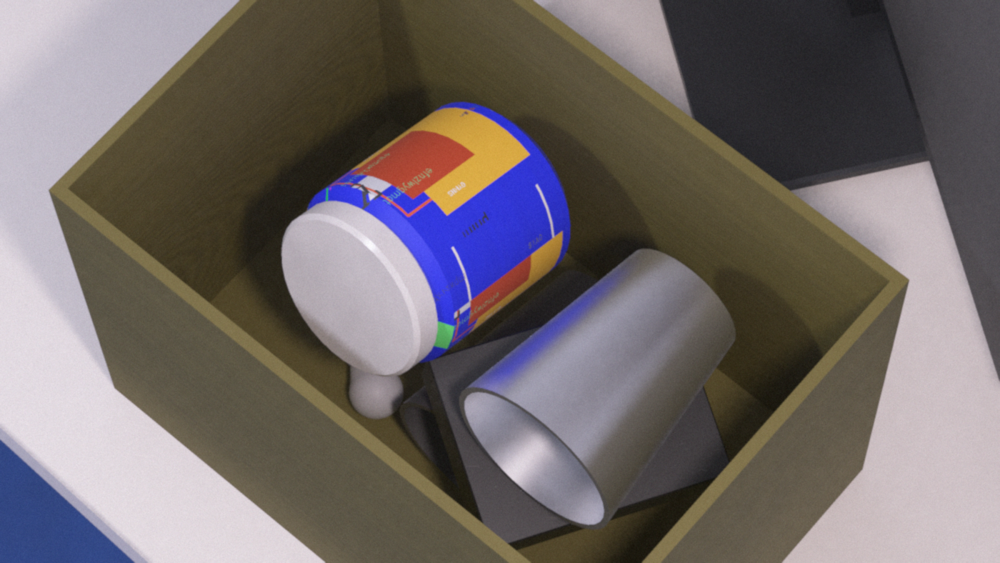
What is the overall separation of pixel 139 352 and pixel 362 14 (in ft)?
0.62

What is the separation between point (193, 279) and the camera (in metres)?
1.52

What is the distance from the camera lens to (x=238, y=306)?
155.5 centimetres

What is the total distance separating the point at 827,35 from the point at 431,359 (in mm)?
324

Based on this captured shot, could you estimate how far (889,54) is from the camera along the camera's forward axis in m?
1.60

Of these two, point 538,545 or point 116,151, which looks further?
point 538,545

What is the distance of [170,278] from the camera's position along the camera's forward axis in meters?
1.32

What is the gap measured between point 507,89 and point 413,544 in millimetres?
226

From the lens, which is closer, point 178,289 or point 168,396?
point 178,289

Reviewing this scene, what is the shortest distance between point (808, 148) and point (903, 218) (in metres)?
0.06

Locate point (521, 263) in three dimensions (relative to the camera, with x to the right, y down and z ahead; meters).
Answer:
(0.009, -0.008, 1.394)

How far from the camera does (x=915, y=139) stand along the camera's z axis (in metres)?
1.58

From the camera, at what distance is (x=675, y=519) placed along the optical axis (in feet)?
4.94

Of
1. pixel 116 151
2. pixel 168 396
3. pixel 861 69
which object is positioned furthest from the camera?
pixel 861 69

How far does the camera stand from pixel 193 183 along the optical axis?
144.7 centimetres

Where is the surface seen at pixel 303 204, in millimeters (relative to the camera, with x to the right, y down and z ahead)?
(-97, -38, 1576)

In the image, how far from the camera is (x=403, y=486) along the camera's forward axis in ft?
4.25
